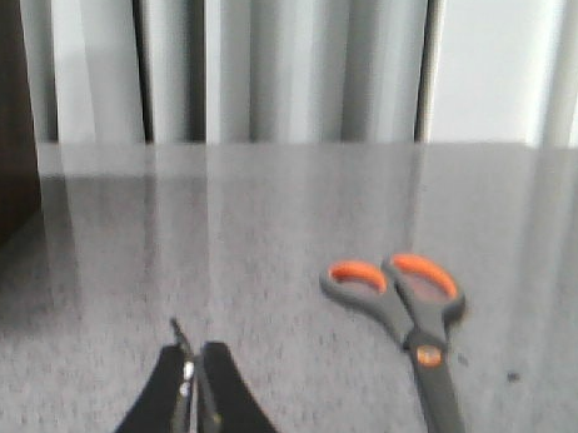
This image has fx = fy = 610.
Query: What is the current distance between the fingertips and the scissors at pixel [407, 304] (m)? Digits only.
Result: 0.254
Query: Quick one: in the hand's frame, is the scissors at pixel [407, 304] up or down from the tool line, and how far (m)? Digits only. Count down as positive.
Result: 0.094
